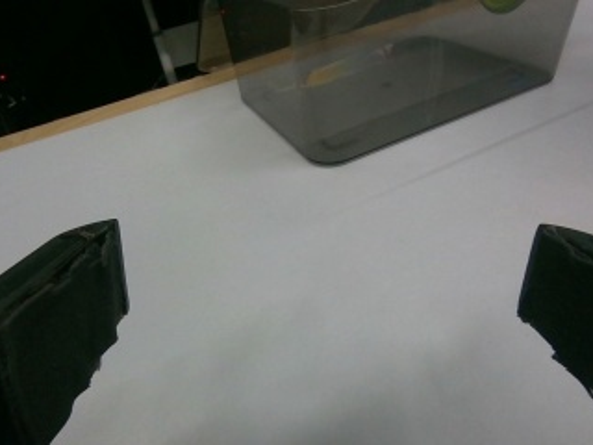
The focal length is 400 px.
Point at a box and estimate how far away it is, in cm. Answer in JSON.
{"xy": [362, 69], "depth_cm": 23.7}
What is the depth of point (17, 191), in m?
0.309
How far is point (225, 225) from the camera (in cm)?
24.2
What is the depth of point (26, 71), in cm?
155.3
